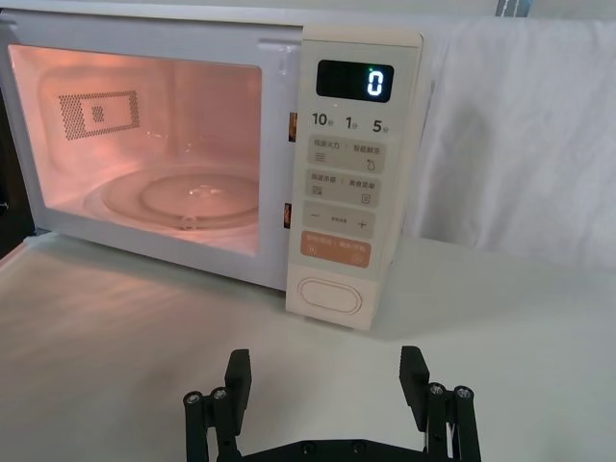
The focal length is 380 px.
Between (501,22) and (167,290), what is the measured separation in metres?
0.55

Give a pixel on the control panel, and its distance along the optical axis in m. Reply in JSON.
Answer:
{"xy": [327, 295], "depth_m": 0.334}

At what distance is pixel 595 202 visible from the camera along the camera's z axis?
0.55 m

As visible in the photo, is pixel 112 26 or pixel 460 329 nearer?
pixel 112 26

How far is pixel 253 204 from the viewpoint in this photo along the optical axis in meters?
0.48

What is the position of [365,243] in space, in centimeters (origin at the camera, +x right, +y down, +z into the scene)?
(4.6, 0.8, 30.3)

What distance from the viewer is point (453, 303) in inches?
16.17

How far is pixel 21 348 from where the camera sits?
0.30 m

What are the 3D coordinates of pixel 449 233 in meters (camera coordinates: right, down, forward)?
(0.234, 0.000, 0.624)

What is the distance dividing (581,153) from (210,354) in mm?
555

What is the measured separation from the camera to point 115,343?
0.32 m

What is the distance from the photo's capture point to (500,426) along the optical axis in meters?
0.28

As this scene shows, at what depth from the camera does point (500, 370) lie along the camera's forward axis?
32.7 cm

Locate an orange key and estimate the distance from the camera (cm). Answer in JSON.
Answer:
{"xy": [336, 246], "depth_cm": 31.2}

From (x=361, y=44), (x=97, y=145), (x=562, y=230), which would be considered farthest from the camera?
(x=562, y=230)

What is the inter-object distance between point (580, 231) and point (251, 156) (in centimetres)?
52.4

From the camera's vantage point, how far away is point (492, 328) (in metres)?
0.38

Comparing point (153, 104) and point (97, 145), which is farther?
point (153, 104)

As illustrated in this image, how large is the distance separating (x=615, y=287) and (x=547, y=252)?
0.406 ft
